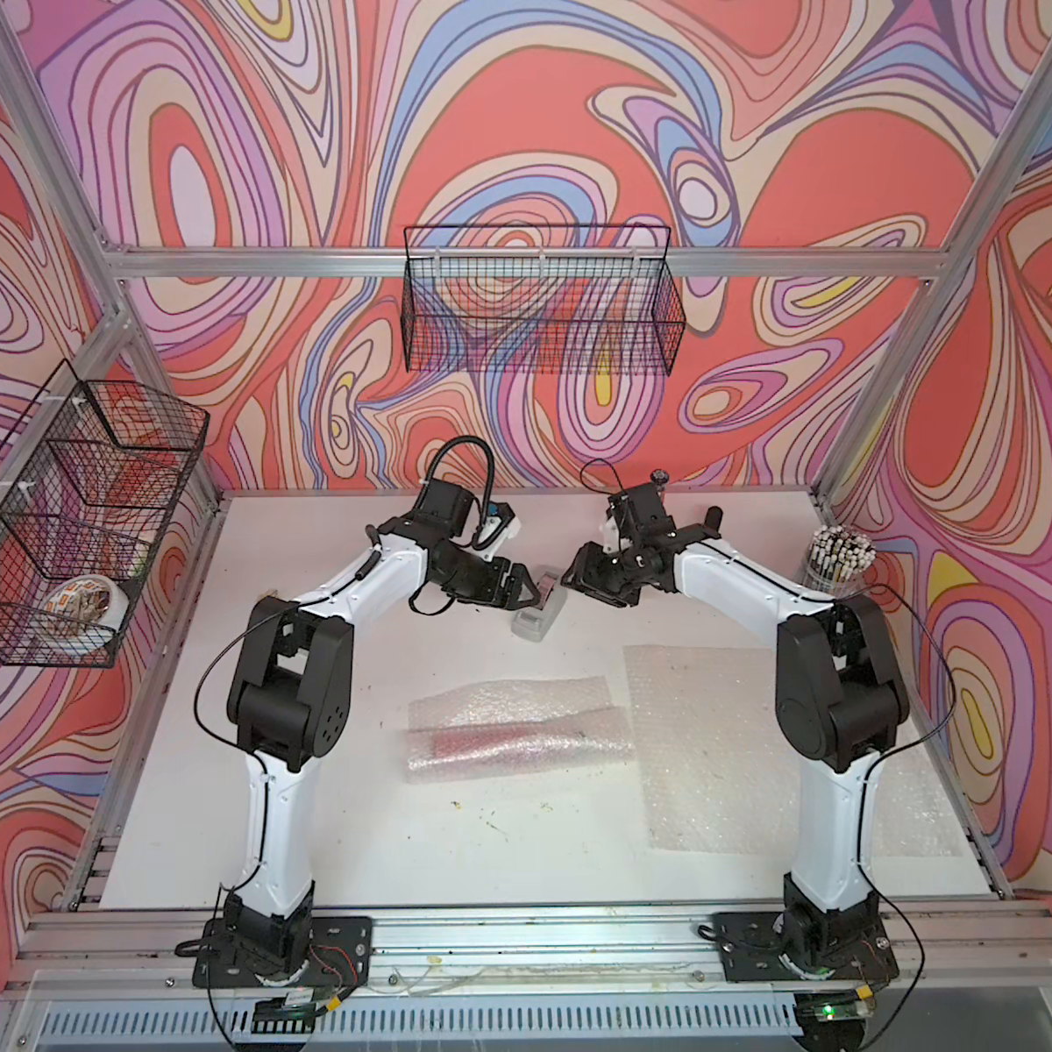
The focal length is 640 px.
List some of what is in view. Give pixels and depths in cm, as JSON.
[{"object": "aluminium front rail", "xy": [643, 984], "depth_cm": 73.4}, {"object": "tape roll in basket", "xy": [100, 600], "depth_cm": 72.7}]
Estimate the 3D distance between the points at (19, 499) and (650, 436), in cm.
95.2
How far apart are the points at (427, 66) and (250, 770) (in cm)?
81.1
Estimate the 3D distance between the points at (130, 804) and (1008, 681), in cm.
116.9
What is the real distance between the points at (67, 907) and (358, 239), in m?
0.97
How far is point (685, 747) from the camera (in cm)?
90.8
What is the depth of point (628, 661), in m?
1.00
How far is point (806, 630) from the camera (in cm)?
54.7
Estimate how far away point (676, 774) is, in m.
0.89
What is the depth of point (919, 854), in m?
0.82
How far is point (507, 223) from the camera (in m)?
0.90
